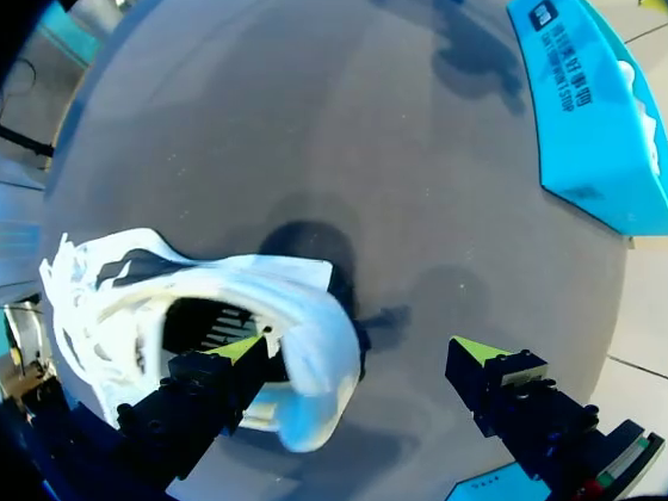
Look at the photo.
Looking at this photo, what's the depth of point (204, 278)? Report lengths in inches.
Roughly 4.0 inches from the viewpoint.
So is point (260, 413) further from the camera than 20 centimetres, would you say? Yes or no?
No.
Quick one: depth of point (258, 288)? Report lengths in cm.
Roughly 10.8 centimetres.
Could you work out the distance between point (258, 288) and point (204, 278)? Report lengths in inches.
Looks like 1.0 inches.
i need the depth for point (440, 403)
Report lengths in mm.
Close to 197 millimetres.
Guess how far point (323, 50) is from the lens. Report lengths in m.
Looks like 0.180 metres.
